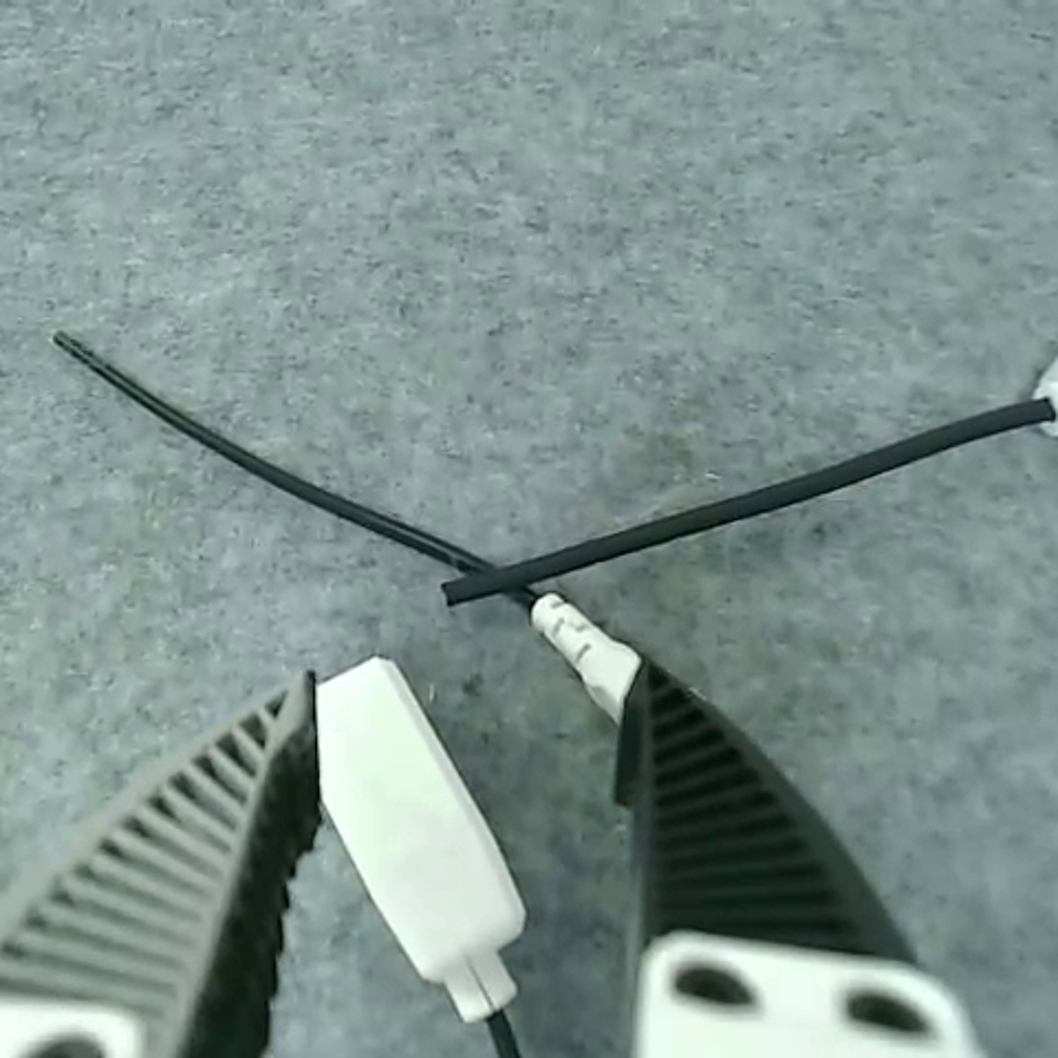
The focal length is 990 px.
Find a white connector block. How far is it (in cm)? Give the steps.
Location: (419, 829)
Edges: (329, 681), (506, 1001)
Size in the image = sqrt((506 - 329)^2 + (1001 - 681)^2) = 366 px
Actual size ≈ 5.7 cm
Distance = focal length * actual size / size in the image = 990 * 5.7 / 366 = 15.4 cm
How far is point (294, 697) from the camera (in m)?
0.117
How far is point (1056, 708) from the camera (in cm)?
19.0
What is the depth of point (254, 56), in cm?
28.3
